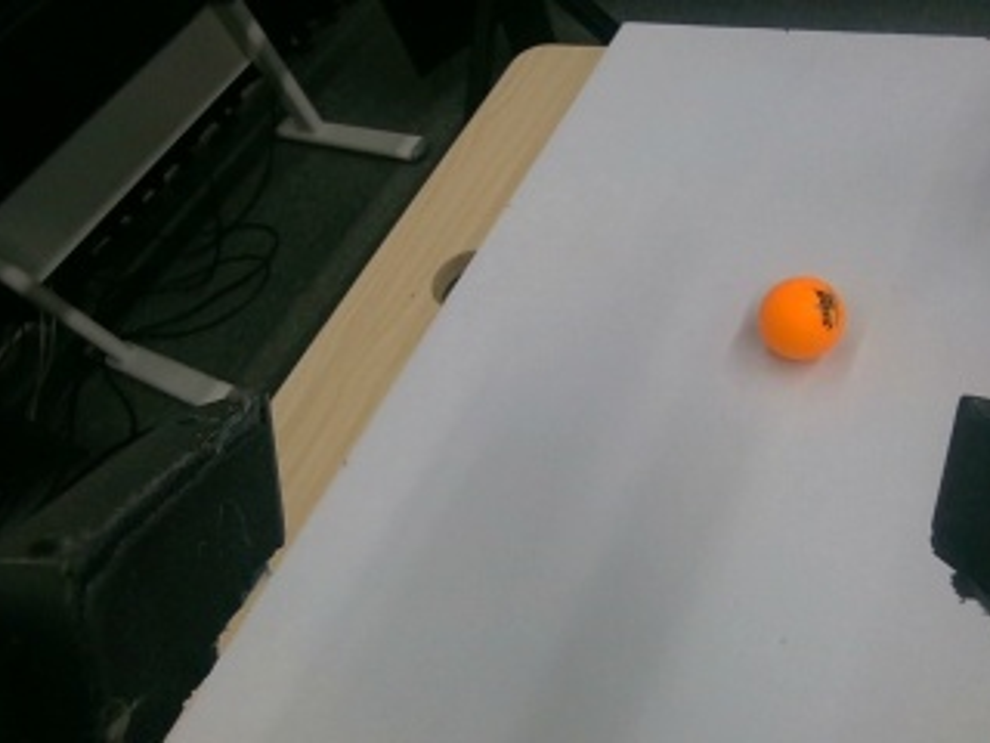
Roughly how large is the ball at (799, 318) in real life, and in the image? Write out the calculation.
True span: about 3.9 cm
Edges: (759, 318), (846, 318)
Span in the image = 846 - 759 = 87 px
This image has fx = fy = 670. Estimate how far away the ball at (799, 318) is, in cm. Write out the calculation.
Distance from the camera = focal length * true span / span in the image = 670 * 3.9 / 87 = 30.0 cm
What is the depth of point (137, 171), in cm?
145.0
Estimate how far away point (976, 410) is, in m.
0.079
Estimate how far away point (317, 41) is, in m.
2.072
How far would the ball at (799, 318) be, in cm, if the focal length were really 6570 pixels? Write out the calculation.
Distance from the camera = focal length * true span / span in the image = 6570 * 3.9 / 87 = 294.5 cm
